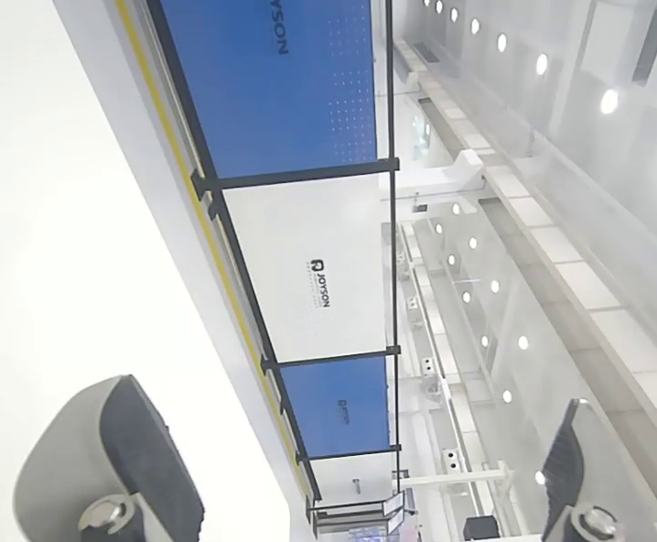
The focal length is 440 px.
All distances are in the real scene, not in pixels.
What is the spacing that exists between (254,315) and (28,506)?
2547 millimetres

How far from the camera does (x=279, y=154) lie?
2208 millimetres

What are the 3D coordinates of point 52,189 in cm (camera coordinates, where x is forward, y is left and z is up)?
(33.2, 19.7, 5.5)

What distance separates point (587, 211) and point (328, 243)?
3.029 m

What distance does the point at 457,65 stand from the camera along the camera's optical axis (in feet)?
22.727

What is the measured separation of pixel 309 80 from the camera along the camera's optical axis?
204.4 centimetres

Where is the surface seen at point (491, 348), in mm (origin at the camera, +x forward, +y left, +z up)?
(5421, -2202, -1009)

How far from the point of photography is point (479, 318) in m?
5.877

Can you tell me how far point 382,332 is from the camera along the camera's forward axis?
2638mm

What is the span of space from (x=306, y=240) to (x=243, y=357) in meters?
0.831

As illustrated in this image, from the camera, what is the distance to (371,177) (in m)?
2.130

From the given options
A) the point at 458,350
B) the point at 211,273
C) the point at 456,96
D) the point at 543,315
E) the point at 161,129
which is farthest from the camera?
the point at 456,96

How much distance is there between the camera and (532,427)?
4.429m

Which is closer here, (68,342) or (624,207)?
(68,342)

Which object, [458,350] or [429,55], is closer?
[458,350]

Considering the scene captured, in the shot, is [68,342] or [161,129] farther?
[161,129]

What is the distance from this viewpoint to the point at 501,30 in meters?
5.518

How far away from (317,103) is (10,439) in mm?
2016

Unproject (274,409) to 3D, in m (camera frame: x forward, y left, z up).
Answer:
(3.029, 0.417, -1.030)

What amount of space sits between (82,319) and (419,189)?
5493mm

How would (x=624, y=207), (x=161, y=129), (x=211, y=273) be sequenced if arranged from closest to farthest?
1. (x=161, y=129)
2. (x=211, y=273)
3. (x=624, y=207)

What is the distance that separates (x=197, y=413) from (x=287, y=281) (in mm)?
1953

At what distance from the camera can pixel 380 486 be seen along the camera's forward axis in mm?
3772
